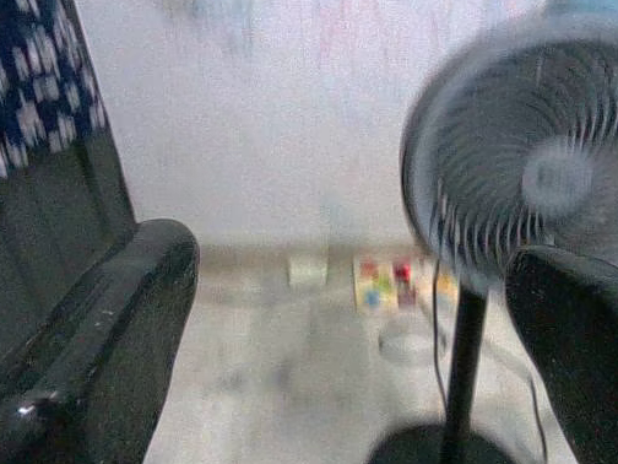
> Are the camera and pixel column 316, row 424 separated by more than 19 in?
Yes.
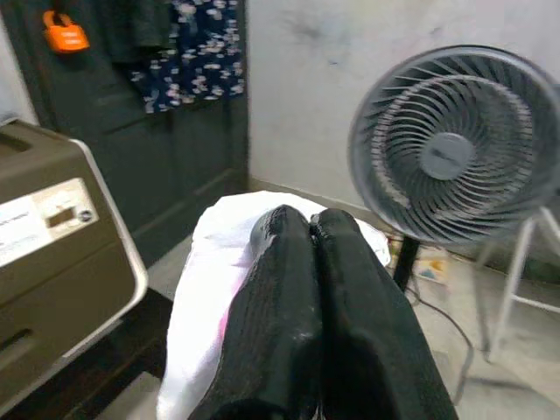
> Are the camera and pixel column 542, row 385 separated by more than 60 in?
No.
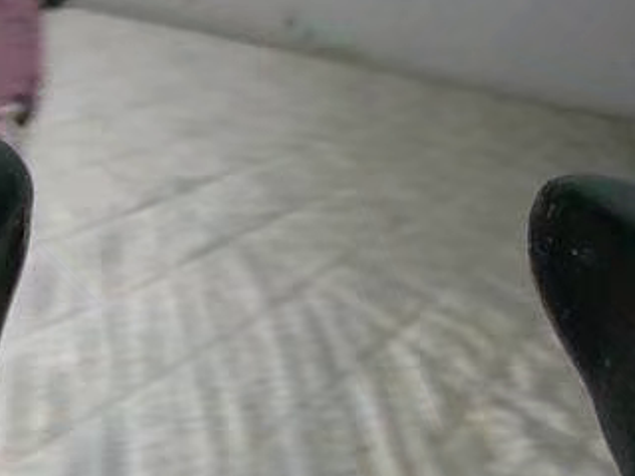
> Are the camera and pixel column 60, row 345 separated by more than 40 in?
No.
